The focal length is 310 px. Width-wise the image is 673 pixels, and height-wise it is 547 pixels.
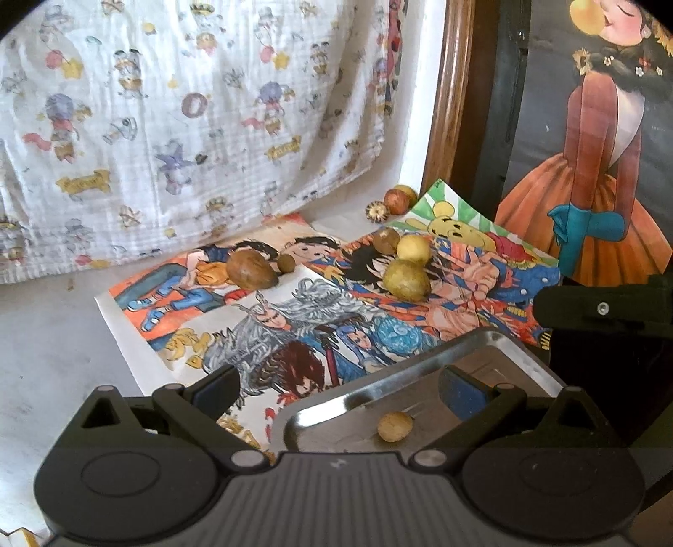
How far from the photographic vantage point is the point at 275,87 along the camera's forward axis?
1.258ft

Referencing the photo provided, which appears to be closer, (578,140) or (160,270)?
(160,270)

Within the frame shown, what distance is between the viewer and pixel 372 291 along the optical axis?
436mm

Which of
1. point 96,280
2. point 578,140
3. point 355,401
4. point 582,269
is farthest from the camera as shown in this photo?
point 582,269

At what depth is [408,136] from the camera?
737 millimetres

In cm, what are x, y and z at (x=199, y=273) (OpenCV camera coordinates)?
(-20.1, -2.8, 41.8)

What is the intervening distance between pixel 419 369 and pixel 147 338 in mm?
297

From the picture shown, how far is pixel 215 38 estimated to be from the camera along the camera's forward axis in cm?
28.1

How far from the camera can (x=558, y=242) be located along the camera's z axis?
0.752m

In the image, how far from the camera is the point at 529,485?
45 millimetres

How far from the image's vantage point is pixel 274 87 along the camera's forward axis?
0.382m

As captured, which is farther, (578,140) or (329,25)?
(578,140)

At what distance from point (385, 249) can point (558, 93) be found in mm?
718

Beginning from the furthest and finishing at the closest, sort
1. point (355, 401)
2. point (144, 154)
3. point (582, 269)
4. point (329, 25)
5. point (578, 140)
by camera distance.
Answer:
point (582, 269), point (578, 140), point (329, 25), point (144, 154), point (355, 401)

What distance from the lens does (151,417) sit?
0.079 metres

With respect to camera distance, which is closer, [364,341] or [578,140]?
[364,341]

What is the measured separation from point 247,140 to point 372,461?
0.449 metres

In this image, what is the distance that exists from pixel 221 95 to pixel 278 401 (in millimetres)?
378

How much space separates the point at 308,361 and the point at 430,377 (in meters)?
0.125

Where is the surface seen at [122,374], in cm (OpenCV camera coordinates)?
(-23.6, 8.9, 27.3)

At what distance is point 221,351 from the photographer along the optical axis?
0.293 m

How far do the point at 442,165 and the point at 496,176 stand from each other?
0.244 m

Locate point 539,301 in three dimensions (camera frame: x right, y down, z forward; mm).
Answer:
(92, 4, 122)
